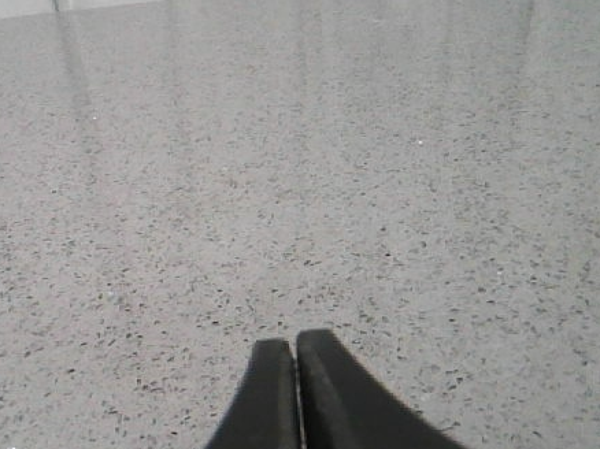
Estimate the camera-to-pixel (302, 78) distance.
46.0 cm
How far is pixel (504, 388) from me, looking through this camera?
21.2 cm
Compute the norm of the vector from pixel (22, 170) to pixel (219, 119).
11.8 cm
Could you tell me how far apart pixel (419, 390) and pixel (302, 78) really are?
29.2 cm
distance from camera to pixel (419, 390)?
21.2 cm
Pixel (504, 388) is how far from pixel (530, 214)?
10.6 cm
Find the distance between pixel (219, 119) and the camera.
40.7 cm
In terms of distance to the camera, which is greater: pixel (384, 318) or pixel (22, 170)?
pixel (22, 170)
